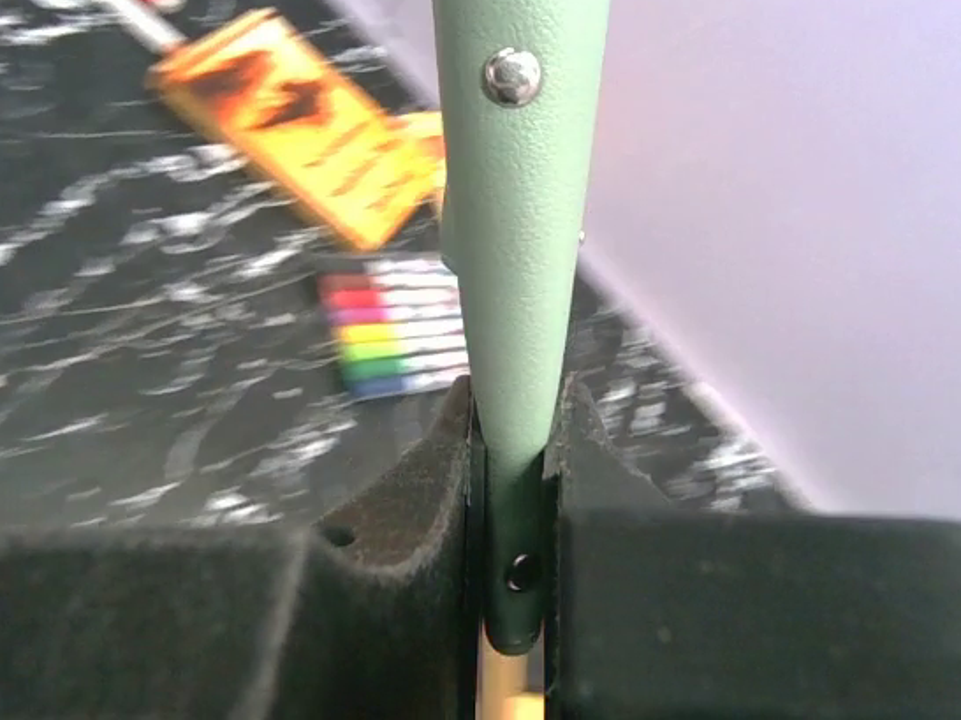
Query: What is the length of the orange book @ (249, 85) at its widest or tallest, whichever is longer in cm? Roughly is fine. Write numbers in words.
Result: eighteen centimetres
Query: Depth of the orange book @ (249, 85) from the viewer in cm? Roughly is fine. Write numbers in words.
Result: fifty-two centimetres
